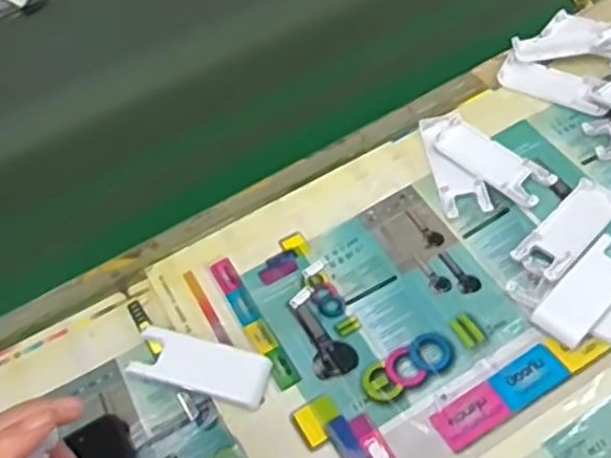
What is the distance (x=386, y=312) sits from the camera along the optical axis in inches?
21.14

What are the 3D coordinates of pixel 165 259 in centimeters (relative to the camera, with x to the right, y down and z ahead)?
(-11.8, 2.6, 57.8)

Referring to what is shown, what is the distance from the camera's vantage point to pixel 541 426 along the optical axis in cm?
47.1

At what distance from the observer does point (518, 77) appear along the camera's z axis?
2.128 feet

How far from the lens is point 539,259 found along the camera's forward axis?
535 mm

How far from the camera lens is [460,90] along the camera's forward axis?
0.66 m

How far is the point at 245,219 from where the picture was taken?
594mm

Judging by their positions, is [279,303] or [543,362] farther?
[279,303]

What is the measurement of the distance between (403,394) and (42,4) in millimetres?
635

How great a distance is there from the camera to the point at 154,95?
71.7cm

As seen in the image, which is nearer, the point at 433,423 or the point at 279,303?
the point at 433,423

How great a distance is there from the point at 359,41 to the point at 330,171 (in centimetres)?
19.8

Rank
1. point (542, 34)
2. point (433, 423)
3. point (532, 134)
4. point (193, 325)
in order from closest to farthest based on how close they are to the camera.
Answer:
point (433, 423)
point (193, 325)
point (532, 134)
point (542, 34)

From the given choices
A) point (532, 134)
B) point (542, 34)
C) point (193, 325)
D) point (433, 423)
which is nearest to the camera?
point (433, 423)

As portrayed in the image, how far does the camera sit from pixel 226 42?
2.461ft

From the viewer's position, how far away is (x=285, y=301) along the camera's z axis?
0.55m

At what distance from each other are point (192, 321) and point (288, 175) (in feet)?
0.54

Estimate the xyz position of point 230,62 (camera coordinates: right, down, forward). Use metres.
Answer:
(-0.081, -0.180, 0.731)

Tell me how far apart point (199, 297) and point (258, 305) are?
4.9 cm

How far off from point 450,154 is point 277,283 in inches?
7.56

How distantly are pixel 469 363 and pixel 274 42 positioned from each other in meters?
0.42

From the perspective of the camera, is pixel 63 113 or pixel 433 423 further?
pixel 63 113

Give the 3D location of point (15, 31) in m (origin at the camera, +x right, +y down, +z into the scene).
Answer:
(-0.336, -0.228, 0.785)
